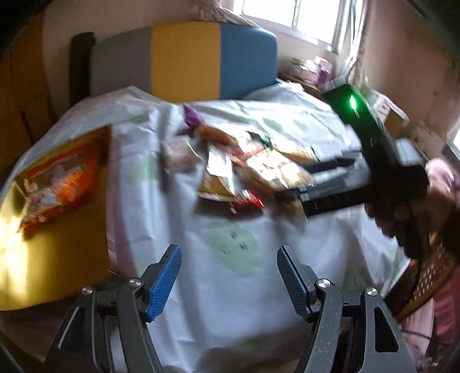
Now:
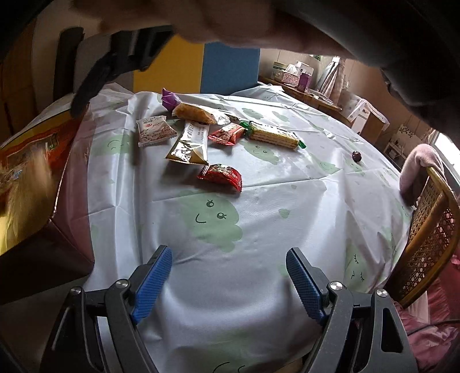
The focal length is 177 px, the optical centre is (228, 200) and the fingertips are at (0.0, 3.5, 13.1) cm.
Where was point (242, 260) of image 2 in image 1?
[258, 284]
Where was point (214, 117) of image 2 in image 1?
[236, 139]
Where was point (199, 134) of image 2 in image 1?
[223, 159]
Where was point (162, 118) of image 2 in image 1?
[186, 141]
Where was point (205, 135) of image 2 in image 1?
[229, 160]
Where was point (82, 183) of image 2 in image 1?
[119, 214]
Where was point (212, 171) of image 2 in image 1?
[236, 201]
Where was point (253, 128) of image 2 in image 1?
[273, 147]
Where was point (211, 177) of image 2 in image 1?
[235, 209]
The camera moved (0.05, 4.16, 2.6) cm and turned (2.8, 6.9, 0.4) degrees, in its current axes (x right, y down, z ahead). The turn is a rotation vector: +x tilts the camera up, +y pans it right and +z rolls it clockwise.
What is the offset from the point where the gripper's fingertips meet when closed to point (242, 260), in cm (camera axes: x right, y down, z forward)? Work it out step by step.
Match in image 1: (258, 284)
Lens distortion: too large to triangulate
Estimated depth ≈ 12.0 cm
Right of the camera ≈ 1.0 cm
Down from the camera ≈ 4.3 cm
Offset = (right, down, depth) − fingertips = (1.0, 4.3, 12.0) − (0.0, 3.5, 13.1) = (1.0, 0.8, -1.1) cm
Between the fingers? yes
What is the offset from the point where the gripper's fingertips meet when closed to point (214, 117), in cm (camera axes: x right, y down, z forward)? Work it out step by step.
Match in image 1: (236, 139)
Lens distortion: too large to triangulate
Estimated depth ≈ 24.7 cm
Right of the camera ≈ -2.2 cm
Down from the camera ≈ -12.5 cm
Offset = (right, down, depth) − fingertips = (-2.2, -12.5, 24.7) − (0.0, 3.5, 13.1) = (-2.2, -16.0, 11.6) cm
Between the fingers? no
